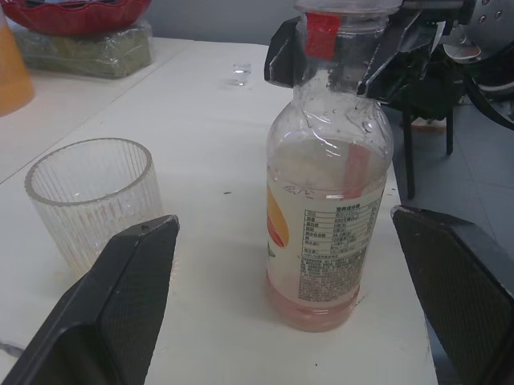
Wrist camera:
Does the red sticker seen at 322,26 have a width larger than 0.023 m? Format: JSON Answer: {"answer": false}
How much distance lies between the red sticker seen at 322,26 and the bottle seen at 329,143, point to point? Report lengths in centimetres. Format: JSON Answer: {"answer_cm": 4.7}
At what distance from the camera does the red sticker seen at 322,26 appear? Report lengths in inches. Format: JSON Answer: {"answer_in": 4.6}
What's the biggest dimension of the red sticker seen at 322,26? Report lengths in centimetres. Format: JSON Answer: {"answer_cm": 1.5}
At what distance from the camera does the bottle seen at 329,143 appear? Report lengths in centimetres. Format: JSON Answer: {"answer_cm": 14.0}
